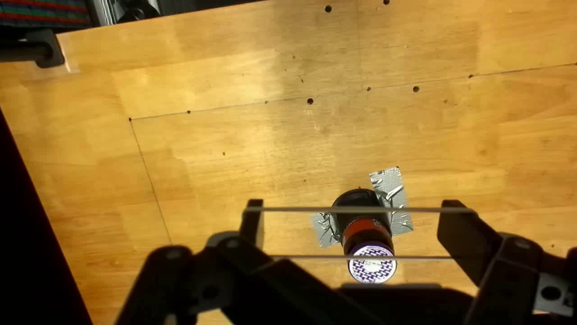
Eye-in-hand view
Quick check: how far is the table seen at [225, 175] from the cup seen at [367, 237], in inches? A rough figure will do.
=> 10 inches
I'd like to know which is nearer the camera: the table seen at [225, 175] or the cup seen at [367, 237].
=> the cup
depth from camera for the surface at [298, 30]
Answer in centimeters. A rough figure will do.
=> 48 centimeters
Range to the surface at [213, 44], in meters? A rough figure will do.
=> 0.49 meters
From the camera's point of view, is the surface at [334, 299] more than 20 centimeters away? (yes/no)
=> no
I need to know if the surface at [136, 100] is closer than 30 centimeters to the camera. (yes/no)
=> no
